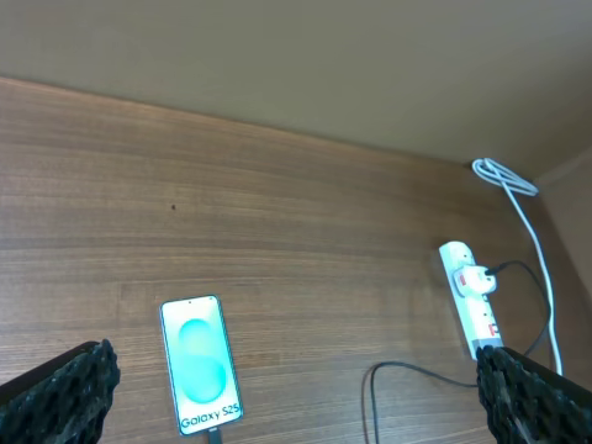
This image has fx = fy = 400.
[INFO] greater camera distance (pixel (149, 136), pixel (154, 275)): Pixel (149, 136)
[INFO] distance between pixel (154, 275) and pixel (70, 91): 288 millimeters
[INFO] depth reading for pixel (19, 53): 494 millimeters
[INFO] shallower of pixel (279, 172) and pixel (120, 38): Pixel (120, 38)
[INFO] pixel (70, 91) distance from lens: 549 millimeters
[INFO] pixel (126, 170) depth: 527 millimeters
